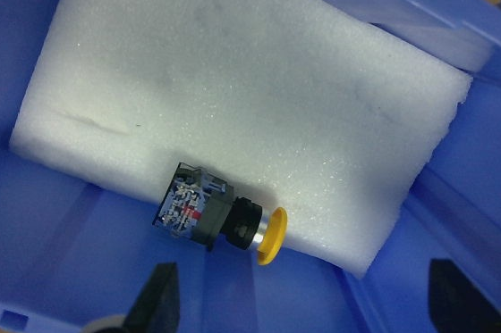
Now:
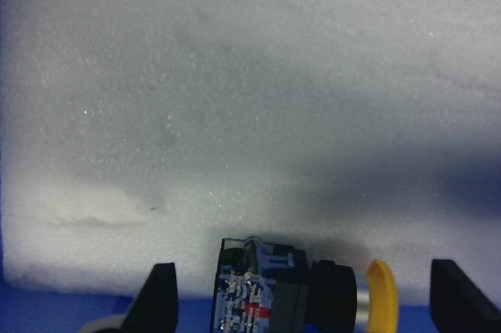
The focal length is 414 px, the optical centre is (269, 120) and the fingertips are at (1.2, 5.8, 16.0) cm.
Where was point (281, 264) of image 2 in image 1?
[216, 188]
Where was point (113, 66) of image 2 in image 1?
[145, 18]
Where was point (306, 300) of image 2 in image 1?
[226, 215]
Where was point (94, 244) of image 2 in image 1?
[86, 137]
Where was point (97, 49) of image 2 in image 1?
[138, 2]
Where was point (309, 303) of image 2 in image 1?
[226, 220]
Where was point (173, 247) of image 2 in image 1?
[142, 158]
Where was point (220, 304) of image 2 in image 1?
[168, 201]
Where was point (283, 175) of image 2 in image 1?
[235, 131]
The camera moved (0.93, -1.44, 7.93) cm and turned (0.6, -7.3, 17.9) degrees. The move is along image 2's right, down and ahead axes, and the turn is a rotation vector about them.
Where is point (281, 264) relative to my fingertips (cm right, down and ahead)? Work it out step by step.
In image 1: (216, 188)
Lens distortion: small
With the camera's turn undone = (216, 188) rotated by (-0.6, 7.3, -17.9) degrees = (292, 197)
Shift in y = 197 − 264 = -67 px
Pixels from centre = 197 − 120 = 77 px
Depth = (focal length × move down − pixels from centre × move ahead) / shift = (414 × (-1.44) − 77 × 7.93) / (-67) = (-596.16 − 610.61) / (-67) = -1206.77 / (-67) = 18.0 cm
Right of the camera = (x − centre x) × depth / focal length = (281 − 269) × 18.0 / 414 = 0.5 cm
Down from the camera = (y − centre y) × depth / focal length = (264 − 120) × 18.0 / 414 = 6.3 cm
Offset = (right, down, depth) − fingertips = (0.5, 6.3, 18.0) − (1.2, 5.8, 16.0) = (-0.7, 0.5, 2.0) cm
Between the fingers? no
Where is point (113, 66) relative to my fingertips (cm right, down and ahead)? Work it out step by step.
In image 1: (145, 18)
Lens distortion: small
With the camera's turn undone = (145, 18) rotated by (-0.6, 7.3, -17.9) degrees = (177, 59)
Shift in x = 177 − 113 = 64 px
Pixels from centre = 177 − 269 = -92 px
Depth = (focal length × move right − pixels from centre × move ahead) / shift = (414 × 0.93 − (-92) × 7.93) / 64 = (385.02 − (-729.56)) / 64 = 1114.58 / 64 = 17.4 cm
Right of the camera = (x − centre x) × depth / focal length = (113 − 269) × 17.4 / 414 = -6.6 cm
Down from the camera = (y − centre y) × depth / focal length = (66 − 120) × 17.4 / 414 = -2.3 cm
Offset = (right, down, depth) − fingertips = (-6.6, -2.3, 17.4) − (1.2, 5.8, 16.0) = (-7.8, -8.1, 1.4) cm
Between the fingers? no
